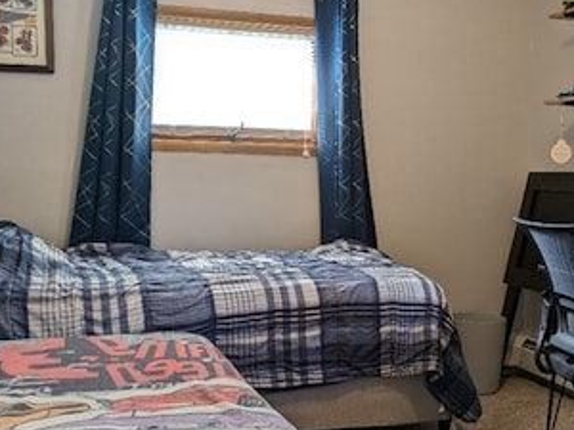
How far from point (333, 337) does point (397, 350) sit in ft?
0.85

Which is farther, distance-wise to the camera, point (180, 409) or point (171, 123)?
point (171, 123)

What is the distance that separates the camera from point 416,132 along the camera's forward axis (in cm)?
445

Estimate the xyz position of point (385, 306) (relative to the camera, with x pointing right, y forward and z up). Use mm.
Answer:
(388, 3129, -360)

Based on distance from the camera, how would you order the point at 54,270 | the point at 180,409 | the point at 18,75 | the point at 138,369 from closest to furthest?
1. the point at 180,409
2. the point at 138,369
3. the point at 54,270
4. the point at 18,75

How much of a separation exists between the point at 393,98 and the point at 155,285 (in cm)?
192

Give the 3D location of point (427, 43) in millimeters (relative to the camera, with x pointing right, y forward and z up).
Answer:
(784, 4444, 956)

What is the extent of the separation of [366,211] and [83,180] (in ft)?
4.62

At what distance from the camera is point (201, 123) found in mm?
4213

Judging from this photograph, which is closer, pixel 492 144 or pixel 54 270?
pixel 54 270

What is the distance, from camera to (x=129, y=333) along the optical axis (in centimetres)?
296

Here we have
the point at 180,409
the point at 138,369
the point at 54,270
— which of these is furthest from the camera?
the point at 54,270

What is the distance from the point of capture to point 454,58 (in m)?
4.48

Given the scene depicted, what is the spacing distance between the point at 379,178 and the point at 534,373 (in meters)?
1.39

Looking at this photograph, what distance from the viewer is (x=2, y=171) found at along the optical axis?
13.1ft

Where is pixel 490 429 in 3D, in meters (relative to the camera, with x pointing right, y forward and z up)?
(0.90, 3.47, -0.95)

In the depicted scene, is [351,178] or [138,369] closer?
[138,369]

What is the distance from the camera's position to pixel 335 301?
3108 mm

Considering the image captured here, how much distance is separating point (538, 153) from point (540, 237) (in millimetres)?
1973

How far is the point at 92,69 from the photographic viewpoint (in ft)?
13.3

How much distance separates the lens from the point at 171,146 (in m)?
4.14

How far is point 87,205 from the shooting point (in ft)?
13.0

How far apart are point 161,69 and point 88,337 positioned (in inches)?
73.1
